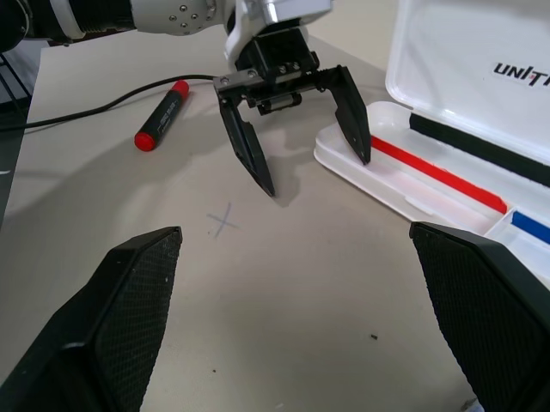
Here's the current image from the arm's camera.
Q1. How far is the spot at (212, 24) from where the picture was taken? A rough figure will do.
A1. 27 cm

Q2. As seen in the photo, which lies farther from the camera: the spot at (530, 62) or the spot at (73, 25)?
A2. The spot at (73, 25)

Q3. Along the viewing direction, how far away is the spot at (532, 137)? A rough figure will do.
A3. 21 cm

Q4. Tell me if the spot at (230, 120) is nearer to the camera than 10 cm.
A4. No

